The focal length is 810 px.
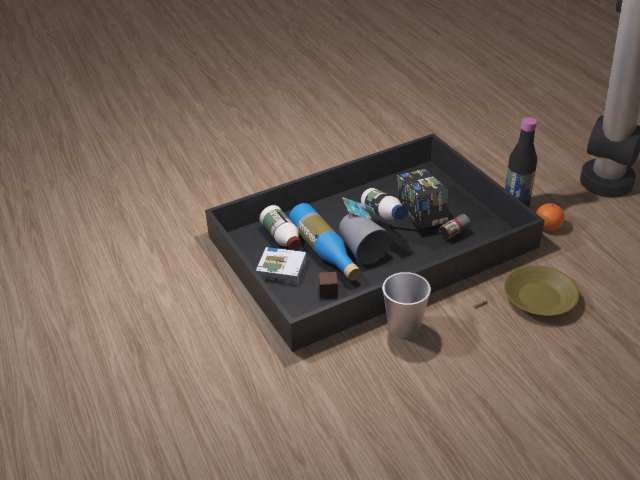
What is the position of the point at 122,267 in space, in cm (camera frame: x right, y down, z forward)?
(-42.0, 5.9, 172.4)

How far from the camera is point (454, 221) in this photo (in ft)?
5.73

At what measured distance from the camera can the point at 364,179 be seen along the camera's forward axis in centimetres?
192.4

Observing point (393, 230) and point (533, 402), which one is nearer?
point (533, 402)

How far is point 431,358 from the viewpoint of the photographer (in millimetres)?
1503

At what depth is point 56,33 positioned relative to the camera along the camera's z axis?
8.638 feet

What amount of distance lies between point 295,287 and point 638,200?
830mm

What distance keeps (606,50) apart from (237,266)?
1.44 m

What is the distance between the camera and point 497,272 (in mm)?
1682

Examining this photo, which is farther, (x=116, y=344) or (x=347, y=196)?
(x=347, y=196)

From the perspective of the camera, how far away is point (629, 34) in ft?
5.23

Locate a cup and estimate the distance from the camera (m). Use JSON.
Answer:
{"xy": [371, 245], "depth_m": 1.734}

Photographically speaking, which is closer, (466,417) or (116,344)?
(466,417)

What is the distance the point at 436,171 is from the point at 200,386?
32.65 inches

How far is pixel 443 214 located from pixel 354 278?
0.26 m

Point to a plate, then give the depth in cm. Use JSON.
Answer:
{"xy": [541, 290], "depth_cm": 163.1}

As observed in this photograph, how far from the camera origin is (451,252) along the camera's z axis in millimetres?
1731

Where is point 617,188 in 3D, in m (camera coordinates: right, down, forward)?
(0.680, -0.118, 1.853)

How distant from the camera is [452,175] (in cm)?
193.6
